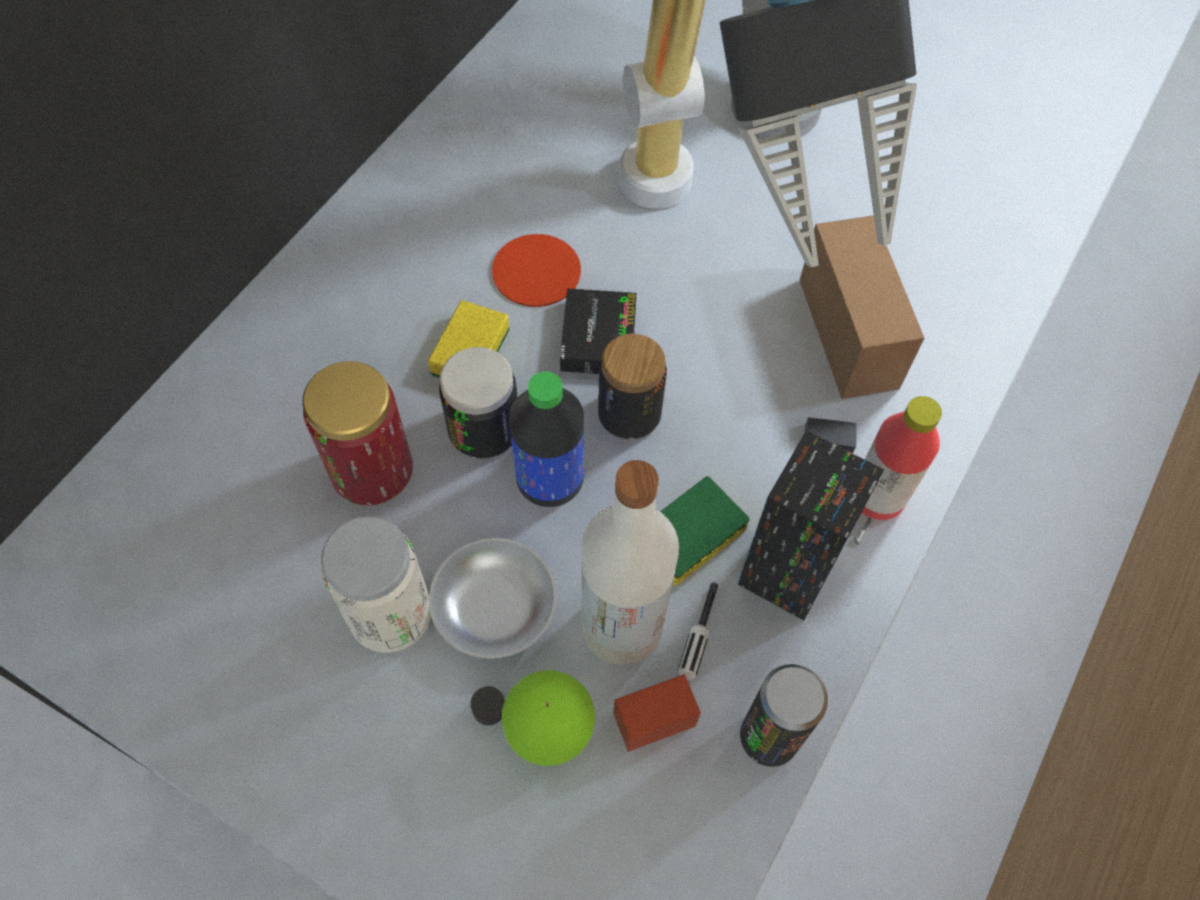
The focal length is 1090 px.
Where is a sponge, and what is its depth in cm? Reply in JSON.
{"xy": [469, 333], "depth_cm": 114.1}
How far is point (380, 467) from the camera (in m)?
1.01
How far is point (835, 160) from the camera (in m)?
1.30
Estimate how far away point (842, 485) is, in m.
0.88
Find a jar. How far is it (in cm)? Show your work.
Pixel: (631, 386)
Edge pixels: (599, 384), (664, 388)
Size in the image = √((664 - 599)² + (388 - 384)²) = 65 px
Physical size ≈ 6.2 cm
Depth = focal length × physical size / size in the image = 1090 × 6.2 / 65 = 104.0 cm
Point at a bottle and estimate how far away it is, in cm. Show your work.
Pixel: (903, 456)
Edge pixels: (873, 441), (925, 473)
Size in the image = √((925 - 873)² + (473 - 441)²) = 61 px
Physical size ≈ 5.4 cm
Depth = focal length × physical size / size in the image = 1090 × 5.4 / 61 = 96.5 cm
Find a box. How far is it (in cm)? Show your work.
Pixel: (807, 523)
Edge pixels: (765, 503), (843, 545)
Size in the image = √((843 - 765)² + (545 - 503)²) = 89 px
Physical size ≈ 7.0 cm
Depth = focal length × physical size / size in the image = 1090 × 7.0 / 89 = 85.7 cm
